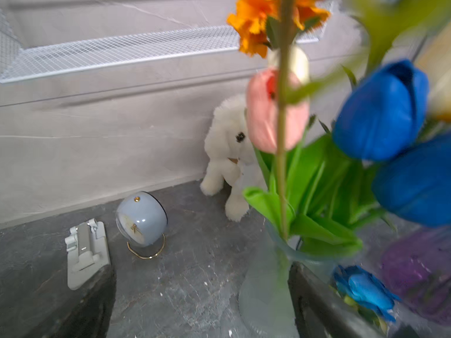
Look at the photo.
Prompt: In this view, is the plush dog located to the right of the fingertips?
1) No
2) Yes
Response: 2

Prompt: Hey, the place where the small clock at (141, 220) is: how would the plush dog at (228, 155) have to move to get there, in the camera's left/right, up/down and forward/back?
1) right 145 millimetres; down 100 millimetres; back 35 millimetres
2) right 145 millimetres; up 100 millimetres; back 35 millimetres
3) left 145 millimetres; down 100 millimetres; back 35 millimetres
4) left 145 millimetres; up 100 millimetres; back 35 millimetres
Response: 3

